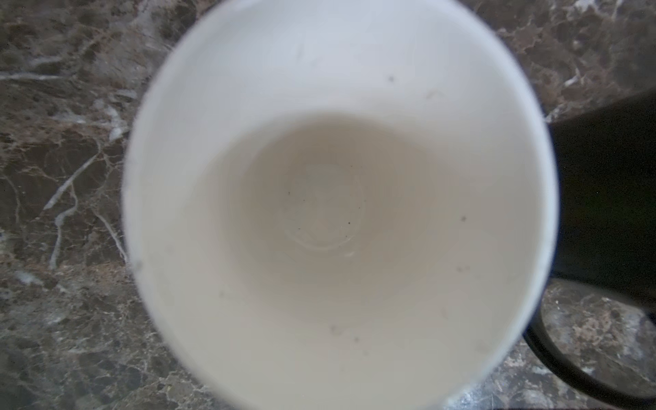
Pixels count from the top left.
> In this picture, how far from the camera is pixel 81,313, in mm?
143 millimeters
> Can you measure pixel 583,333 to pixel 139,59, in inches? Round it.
14 inches
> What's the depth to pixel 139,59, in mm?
146 millimeters
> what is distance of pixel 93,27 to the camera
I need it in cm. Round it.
14 centimeters
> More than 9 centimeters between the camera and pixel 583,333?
yes
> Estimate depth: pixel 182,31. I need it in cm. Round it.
15 centimeters
